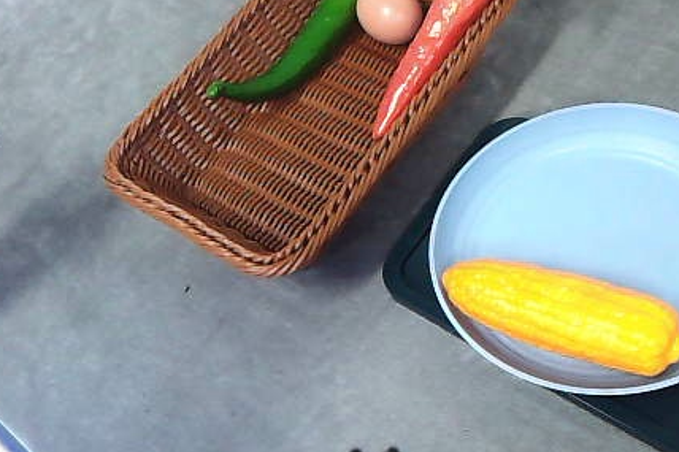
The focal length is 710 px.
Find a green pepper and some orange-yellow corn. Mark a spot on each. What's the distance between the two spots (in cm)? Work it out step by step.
Green pepper: pixel (295, 54), depth ≈ 55.6 cm
Orange-yellow corn: pixel (565, 317), depth ≈ 38.4 cm
Offset in the image plane ≈ 25.8 cm
Depth offset = 55.6 − 38.4 = 17.2 cm
Distance = √(offset in the image plane² + depth offset²) = √(25.8² + 17.2²) = 31.0 cm
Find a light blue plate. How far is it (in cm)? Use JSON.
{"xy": [644, 189], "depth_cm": 45.5}
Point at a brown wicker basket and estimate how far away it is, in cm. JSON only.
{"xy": [246, 189], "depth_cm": 53.8}
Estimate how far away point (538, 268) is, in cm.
40.5
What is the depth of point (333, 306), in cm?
48.2
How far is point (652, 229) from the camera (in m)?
0.442
